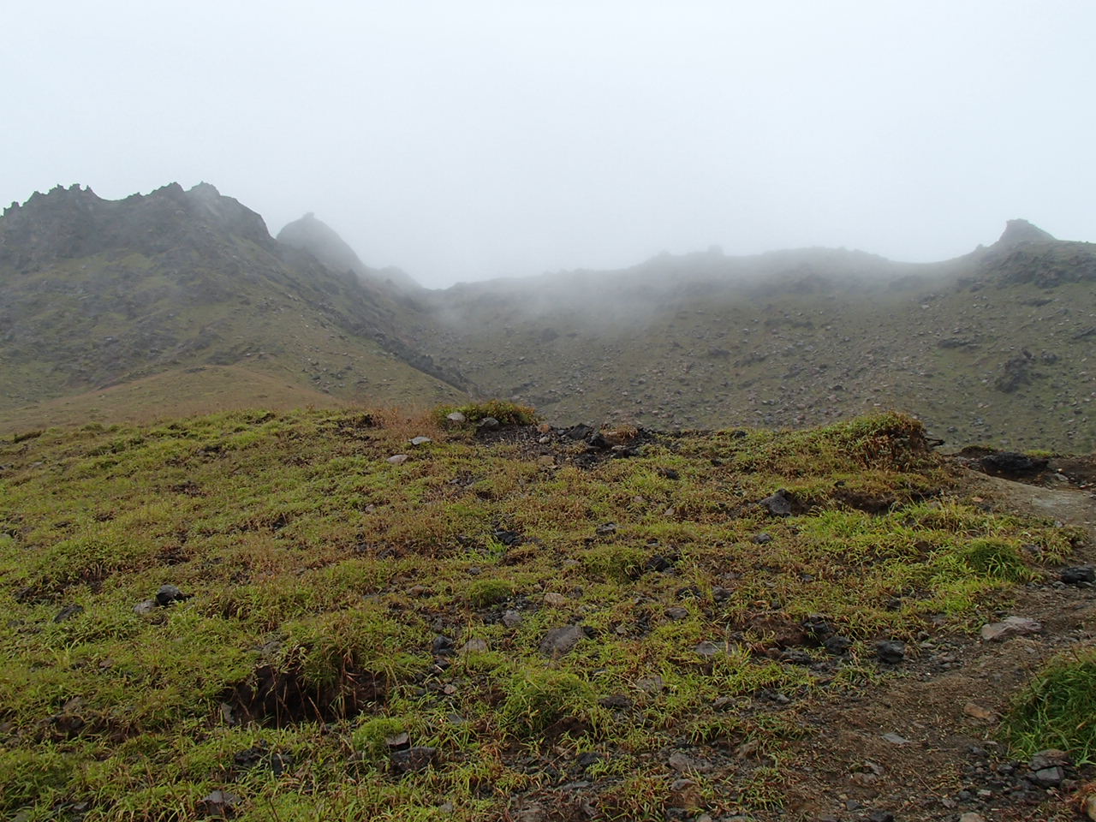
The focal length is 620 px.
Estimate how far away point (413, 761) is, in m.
3.625
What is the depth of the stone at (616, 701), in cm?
395.5
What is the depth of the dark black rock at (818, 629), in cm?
463.3
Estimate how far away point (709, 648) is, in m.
4.477
